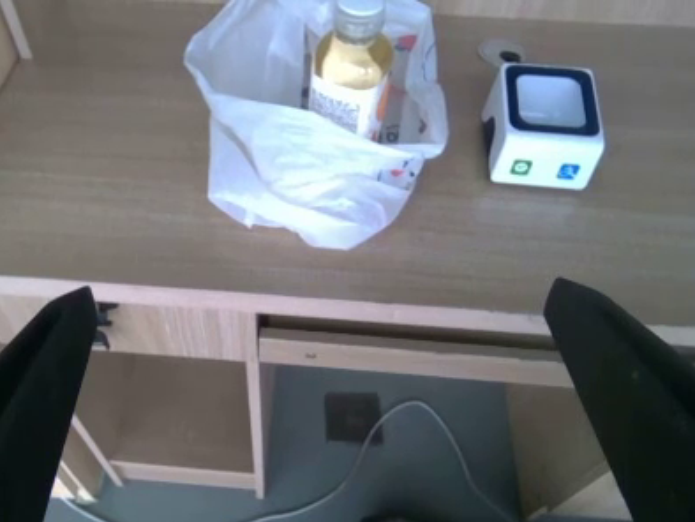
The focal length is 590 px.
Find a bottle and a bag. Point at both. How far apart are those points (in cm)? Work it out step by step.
Bottle: at (348, 94), depth ≈ 48.0 cm
Bag: at (318, 182), depth ≈ 49.6 cm
Gap in the image plane ≈ 7.2 cm
Depth gap = 49.6 - 48.0 = 1.6 cm
Total distance = √(gap in the image plane² + depth gap²) = √(7.2² + 1.6²) = 7.4 cm
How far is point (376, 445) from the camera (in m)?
1.178
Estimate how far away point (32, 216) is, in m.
0.563
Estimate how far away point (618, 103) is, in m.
0.666
